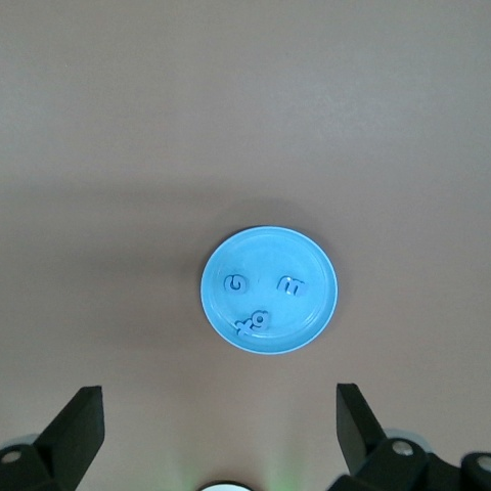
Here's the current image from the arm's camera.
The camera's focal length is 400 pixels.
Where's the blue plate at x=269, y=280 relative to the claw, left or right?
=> Right
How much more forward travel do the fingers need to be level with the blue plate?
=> Approx. 16.7 in
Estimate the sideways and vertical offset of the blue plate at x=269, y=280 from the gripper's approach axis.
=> 2.0 in to the right, then 1.6 in down
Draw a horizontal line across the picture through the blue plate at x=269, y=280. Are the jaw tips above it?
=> No
